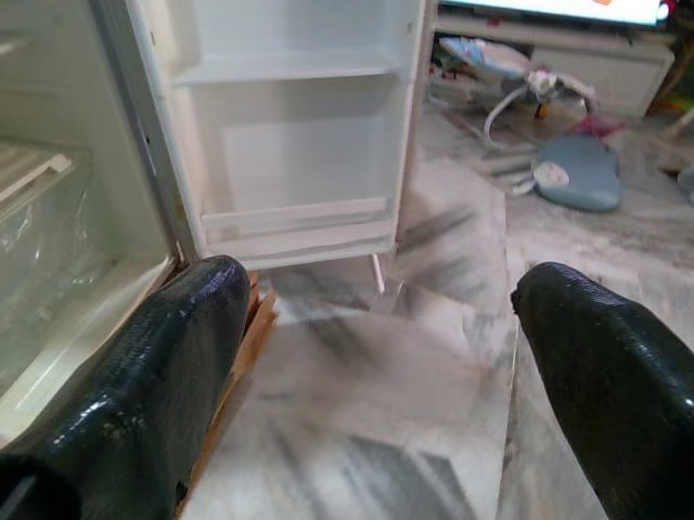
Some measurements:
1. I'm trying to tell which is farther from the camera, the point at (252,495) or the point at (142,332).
the point at (252,495)
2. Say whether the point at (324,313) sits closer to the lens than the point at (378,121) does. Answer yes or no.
no
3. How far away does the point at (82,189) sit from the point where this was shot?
717 mm
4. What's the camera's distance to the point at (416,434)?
878 mm
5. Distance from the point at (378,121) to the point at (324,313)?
520 mm
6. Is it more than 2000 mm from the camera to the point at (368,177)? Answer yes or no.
no
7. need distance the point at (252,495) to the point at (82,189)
607 mm
